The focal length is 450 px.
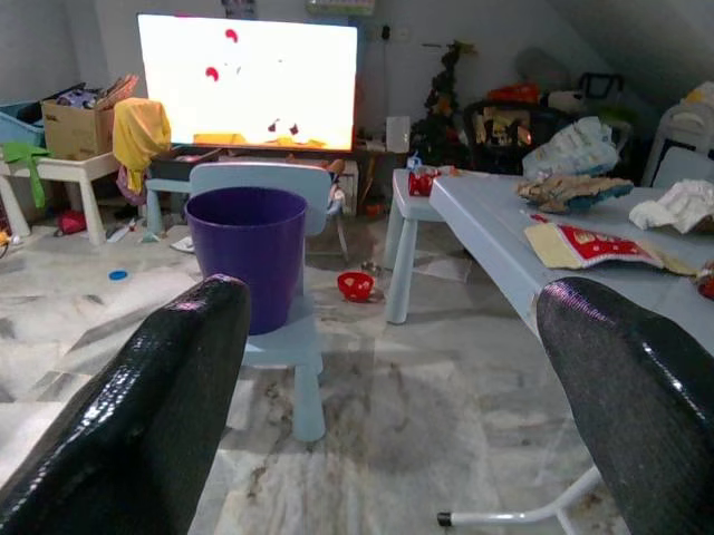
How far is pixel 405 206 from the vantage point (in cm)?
147.4

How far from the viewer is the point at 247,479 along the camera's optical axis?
104.2cm

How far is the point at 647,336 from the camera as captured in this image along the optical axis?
0.072 meters

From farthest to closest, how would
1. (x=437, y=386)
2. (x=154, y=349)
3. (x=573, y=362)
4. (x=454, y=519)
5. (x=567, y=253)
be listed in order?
(x=437, y=386) > (x=454, y=519) > (x=567, y=253) > (x=573, y=362) > (x=154, y=349)

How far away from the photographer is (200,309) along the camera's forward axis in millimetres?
77

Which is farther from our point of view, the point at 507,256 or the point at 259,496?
the point at 259,496

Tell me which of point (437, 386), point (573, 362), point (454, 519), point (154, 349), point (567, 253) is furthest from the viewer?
point (437, 386)

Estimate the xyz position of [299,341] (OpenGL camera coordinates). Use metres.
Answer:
(-0.124, -0.195, -1.072)

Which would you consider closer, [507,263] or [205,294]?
[205,294]

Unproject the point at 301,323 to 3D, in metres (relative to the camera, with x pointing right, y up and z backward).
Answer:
(-0.126, -0.163, -1.142)

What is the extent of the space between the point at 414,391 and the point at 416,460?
0.246 metres

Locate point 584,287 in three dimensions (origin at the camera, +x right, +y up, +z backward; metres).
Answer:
(0.048, -0.006, -0.093)

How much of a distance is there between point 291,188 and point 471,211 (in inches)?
25.71

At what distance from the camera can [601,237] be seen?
506 millimetres

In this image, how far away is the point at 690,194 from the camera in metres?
0.589

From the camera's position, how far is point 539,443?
1.173 metres

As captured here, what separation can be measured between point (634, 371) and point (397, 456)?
3.773 ft

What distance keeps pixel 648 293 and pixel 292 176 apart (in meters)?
0.902

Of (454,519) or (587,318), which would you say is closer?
(587,318)

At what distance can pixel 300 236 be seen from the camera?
1.037m

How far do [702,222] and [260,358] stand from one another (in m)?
0.842

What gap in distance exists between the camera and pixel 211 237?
37.48 inches

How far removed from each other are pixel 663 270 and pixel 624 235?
0.373 feet
